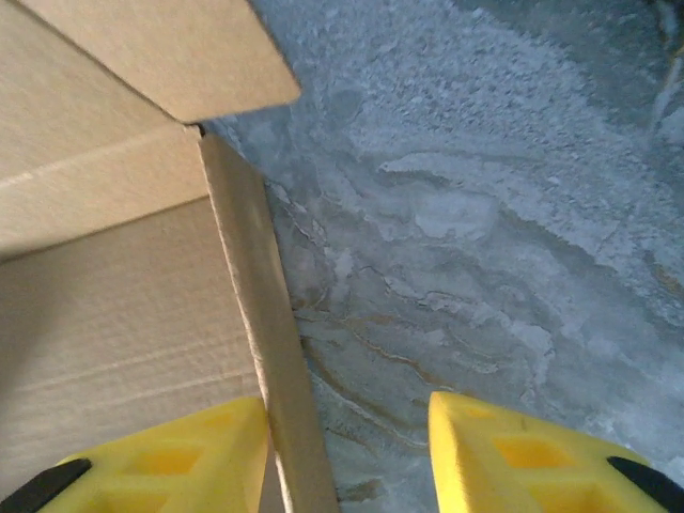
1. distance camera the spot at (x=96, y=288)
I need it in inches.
5.7 in
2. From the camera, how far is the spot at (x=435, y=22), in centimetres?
13.3 cm
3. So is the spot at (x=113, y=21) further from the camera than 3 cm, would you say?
yes
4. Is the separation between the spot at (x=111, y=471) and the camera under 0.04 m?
no
